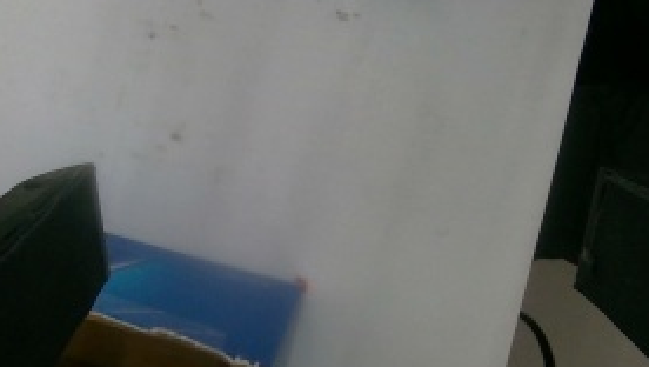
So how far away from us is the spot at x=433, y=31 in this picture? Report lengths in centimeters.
35.2 centimeters
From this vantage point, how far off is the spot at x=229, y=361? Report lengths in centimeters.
19.2 centimeters
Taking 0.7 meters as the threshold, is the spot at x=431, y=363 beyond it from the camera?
No
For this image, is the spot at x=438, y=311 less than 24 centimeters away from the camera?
No
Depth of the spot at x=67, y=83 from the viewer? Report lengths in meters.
0.360 meters
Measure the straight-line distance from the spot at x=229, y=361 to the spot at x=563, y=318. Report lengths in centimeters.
96.4 centimeters
